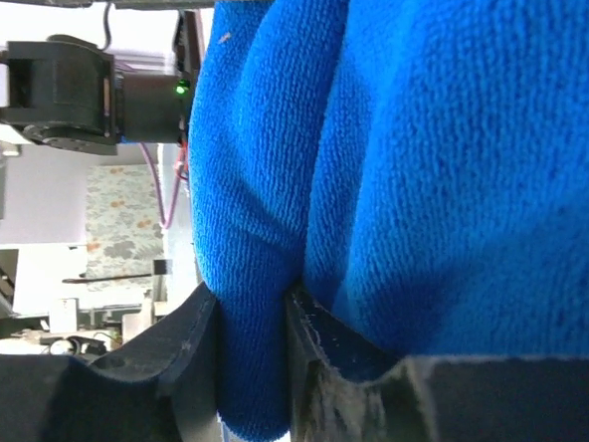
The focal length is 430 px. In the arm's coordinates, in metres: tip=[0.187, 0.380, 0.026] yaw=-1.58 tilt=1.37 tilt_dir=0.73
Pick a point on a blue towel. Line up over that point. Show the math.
Blue towel: pixel (432, 126)
Going straight down, the gripper lands at: (268, 276)
Gap right in the image ≈ 0.081 m
Gap up in the image ≈ 0.039 m
Image right, in the arm's axes = (cos(yaw), sin(yaw)) = (cos(-1.58), sin(-1.58)) = (-0.009, -1.000)
Image up, in the arm's axes = (-sin(yaw), cos(yaw)) = (1.000, -0.009)
Move = gap right · image right + gap up · image up = 0.081 · (-0.009, -1.000) + 0.039 · (1.000, -0.009) = (0.038, -0.081) m
Target = tip + move = (0.187, 0.380) + (0.038, -0.081) = (0.225, 0.299) m
Distance to move = √(0.038² + (-0.081)²) = 0.089 m
Lined up already (within 0.02 m)? 0.089 ≥ 0.02, so no
